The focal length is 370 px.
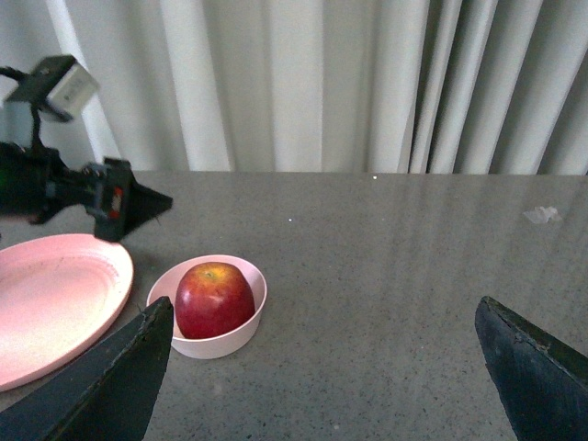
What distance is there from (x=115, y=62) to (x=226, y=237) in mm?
375

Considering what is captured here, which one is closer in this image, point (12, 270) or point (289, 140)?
point (12, 270)

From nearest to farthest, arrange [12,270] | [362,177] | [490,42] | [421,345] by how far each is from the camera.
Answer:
[421,345]
[12,270]
[490,42]
[362,177]

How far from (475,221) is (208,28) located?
535mm

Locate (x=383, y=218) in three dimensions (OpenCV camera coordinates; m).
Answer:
(0.144, -0.011, 0.593)

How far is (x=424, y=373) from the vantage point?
0.350 m

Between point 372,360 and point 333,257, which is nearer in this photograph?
point 372,360

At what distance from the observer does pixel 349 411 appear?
1.046ft

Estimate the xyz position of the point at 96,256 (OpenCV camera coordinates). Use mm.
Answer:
(-268, 43, 492)

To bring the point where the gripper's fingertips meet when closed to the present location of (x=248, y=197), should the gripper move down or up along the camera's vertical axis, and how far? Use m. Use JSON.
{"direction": "up", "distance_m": 0.071}

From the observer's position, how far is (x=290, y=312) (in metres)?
0.417

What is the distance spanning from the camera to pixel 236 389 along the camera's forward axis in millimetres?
336

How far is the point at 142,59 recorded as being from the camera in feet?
2.126

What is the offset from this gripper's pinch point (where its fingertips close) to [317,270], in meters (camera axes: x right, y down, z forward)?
(0.022, 0.037, 0.381)

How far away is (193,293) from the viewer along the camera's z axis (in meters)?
0.342

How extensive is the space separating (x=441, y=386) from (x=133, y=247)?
43.0 cm

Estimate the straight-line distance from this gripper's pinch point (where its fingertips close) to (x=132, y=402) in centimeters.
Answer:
5.1

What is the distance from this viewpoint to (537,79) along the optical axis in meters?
0.611

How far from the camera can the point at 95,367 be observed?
0.233ft

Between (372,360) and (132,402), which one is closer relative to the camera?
(132,402)

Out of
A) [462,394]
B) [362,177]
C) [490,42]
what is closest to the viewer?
[462,394]

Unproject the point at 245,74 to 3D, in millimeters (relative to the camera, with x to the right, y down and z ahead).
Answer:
(-87, -269, 653)

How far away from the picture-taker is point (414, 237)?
54.6 centimetres

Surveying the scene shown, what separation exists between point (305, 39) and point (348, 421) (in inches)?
21.45

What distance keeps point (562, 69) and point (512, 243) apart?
0.306m

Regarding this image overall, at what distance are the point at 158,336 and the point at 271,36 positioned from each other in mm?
610

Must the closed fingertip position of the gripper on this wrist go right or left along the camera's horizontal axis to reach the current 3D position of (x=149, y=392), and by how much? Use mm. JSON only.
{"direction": "left", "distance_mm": 42}
